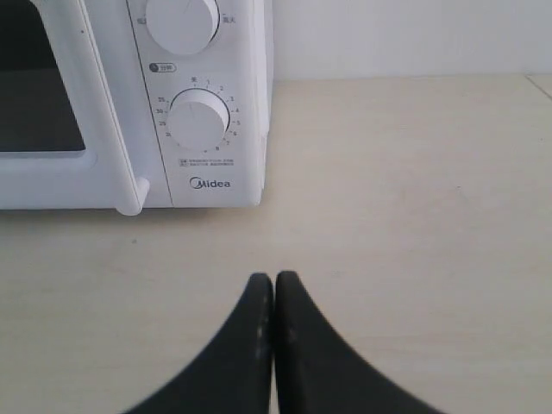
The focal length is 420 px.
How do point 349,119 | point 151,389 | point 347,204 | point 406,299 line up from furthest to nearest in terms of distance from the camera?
point 349,119
point 347,204
point 406,299
point 151,389

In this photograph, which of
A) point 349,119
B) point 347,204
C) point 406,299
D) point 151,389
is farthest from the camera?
point 349,119

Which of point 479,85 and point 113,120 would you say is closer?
point 113,120

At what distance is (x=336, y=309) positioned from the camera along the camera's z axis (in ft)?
1.00

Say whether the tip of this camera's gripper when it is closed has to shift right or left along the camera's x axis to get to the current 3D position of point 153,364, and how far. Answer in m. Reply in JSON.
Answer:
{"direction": "left", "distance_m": 0.078}

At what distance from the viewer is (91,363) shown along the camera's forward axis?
0.28 meters

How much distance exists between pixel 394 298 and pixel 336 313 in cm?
4.5

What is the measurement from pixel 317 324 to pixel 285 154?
0.40m

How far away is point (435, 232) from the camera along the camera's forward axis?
367 mm

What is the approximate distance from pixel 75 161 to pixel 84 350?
6.29 inches

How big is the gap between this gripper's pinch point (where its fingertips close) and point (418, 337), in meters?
0.20

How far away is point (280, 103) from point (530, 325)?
0.41 meters

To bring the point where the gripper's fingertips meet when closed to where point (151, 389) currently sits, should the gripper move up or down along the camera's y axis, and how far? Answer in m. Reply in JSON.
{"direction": "down", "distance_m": 0.091}

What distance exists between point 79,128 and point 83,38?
0.09 meters

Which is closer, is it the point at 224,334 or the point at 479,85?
the point at 224,334

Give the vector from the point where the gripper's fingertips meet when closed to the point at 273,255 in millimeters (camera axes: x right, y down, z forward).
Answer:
(0, 23, 231)

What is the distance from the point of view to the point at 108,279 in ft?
1.11

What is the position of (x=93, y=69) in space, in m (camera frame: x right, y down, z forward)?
(-0.116, -0.077, 0.275)

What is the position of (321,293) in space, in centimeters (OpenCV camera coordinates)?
(3.5, 7.8, 31.7)

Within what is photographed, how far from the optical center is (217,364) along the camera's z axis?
0.07m

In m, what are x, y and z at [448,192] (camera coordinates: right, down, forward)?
(0.168, 0.004, 0.413)

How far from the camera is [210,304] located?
1.030 ft

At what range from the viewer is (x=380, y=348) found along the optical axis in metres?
0.28

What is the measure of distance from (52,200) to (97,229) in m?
0.05

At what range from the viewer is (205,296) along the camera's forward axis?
0.32 metres

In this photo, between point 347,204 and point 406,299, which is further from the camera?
point 347,204

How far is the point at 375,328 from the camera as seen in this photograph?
0.956ft
